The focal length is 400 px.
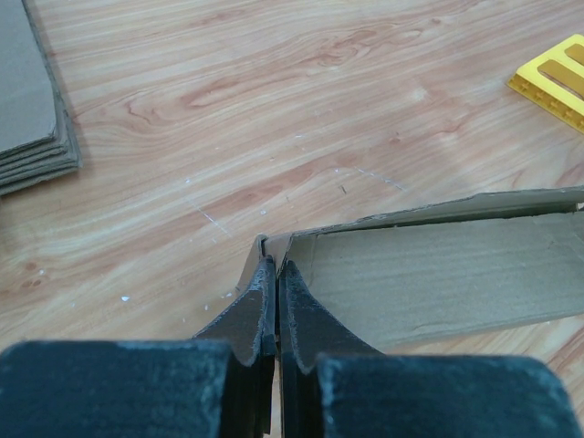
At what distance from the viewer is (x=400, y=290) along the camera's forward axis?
0.539 feet

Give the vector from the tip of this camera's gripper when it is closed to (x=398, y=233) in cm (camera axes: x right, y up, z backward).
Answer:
(5.2, 1.3, -2.5)

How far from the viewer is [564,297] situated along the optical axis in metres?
0.181

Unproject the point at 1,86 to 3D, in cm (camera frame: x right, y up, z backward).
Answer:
(-18.7, 8.5, -24.7)

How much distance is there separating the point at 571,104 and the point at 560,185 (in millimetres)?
90

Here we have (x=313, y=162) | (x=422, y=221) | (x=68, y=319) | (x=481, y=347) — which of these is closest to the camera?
(x=422, y=221)

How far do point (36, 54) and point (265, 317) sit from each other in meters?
0.265

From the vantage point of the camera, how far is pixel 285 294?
10.7 centimetres

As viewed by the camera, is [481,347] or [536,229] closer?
[536,229]

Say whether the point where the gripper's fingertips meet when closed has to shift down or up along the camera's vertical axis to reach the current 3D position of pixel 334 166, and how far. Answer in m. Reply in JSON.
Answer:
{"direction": "up", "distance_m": 0.059}

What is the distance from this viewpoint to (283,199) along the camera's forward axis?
0.282m

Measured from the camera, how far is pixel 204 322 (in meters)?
0.232

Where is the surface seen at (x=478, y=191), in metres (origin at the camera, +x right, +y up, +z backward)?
(0.151, 0.023, -0.323)

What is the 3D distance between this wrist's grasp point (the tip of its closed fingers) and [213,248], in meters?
0.115

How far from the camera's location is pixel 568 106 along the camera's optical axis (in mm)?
374

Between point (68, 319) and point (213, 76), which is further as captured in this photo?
point (213, 76)

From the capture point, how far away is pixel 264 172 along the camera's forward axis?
0.289 m

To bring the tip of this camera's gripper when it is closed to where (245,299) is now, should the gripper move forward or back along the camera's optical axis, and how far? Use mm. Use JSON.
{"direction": "back", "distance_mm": 47}

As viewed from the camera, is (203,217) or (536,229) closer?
(536,229)

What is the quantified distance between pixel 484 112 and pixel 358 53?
0.130 metres

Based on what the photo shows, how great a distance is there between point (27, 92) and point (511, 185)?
0.367 metres

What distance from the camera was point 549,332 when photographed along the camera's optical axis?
27.6 centimetres

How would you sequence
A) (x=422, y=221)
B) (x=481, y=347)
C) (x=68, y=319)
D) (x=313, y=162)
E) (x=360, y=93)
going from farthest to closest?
1. (x=360, y=93)
2. (x=313, y=162)
3. (x=481, y=347)
4. (x=68, y=319)
5. (x=422, y=221)

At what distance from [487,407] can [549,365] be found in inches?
11.57

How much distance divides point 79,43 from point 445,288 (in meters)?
0.322

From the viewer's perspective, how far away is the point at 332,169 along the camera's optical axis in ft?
0.994

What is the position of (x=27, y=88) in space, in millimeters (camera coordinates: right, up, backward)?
(-169, 84, -246)
